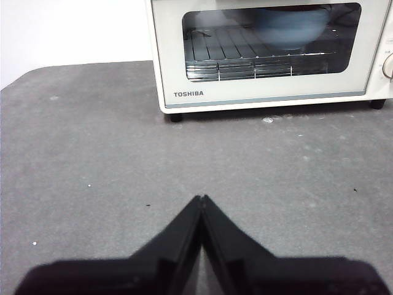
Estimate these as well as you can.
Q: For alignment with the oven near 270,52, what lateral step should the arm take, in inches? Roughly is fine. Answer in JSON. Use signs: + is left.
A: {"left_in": -4}
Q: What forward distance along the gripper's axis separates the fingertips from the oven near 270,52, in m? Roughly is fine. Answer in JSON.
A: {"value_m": 0.29}
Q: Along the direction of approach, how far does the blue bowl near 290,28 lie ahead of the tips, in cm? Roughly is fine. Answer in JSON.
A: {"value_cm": 28}
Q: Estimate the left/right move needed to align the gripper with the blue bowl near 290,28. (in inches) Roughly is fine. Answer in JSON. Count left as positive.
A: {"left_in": -4}
